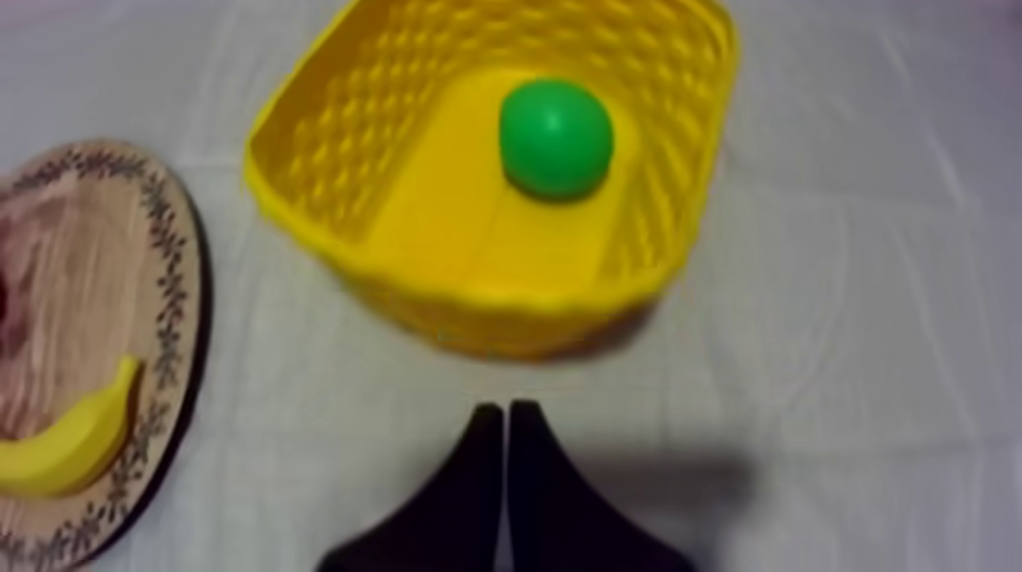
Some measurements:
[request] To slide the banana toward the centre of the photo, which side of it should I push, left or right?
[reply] Left
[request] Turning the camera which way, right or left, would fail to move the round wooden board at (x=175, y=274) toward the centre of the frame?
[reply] Right
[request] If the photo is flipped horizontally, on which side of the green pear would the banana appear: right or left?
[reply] Right
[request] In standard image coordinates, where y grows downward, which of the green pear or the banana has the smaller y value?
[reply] The green pear
